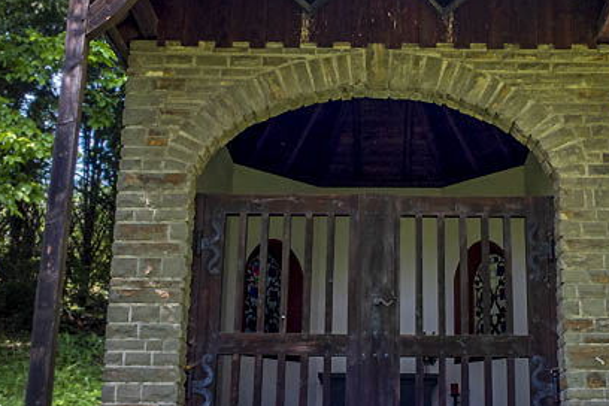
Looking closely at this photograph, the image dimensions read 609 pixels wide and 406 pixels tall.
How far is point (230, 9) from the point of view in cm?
622

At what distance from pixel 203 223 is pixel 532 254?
93.1 inches

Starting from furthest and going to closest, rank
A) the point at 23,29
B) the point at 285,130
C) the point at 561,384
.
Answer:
the point at 23,29 > the point at 285,130 > the point at 561,384

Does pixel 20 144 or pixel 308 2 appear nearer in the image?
pixel 308 2

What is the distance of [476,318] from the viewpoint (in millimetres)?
7924

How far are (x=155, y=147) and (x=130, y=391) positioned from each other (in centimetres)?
163

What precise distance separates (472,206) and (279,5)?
2.03 m

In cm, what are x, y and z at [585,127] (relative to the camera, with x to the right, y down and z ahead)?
(195, -52, 581)

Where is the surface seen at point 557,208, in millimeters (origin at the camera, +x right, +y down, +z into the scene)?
(1726, 35, 5742)

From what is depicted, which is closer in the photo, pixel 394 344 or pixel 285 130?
pixel 394 344

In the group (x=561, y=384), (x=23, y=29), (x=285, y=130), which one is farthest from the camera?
(x=23, y=29)

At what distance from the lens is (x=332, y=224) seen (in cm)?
638

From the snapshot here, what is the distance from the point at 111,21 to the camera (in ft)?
16.9

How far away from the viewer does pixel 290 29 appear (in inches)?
244

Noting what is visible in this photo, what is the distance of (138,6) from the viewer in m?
5.89

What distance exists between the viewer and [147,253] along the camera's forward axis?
5830mm

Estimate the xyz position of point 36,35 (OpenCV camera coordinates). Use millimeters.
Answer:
(-3223, -2048, 10911)

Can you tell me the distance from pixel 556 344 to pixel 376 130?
141 inches

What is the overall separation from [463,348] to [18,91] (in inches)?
353

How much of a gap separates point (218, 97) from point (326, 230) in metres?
1.24

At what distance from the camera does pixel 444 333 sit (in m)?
6.31

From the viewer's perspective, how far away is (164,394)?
18.3 feet

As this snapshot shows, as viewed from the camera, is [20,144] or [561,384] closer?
[561,384]
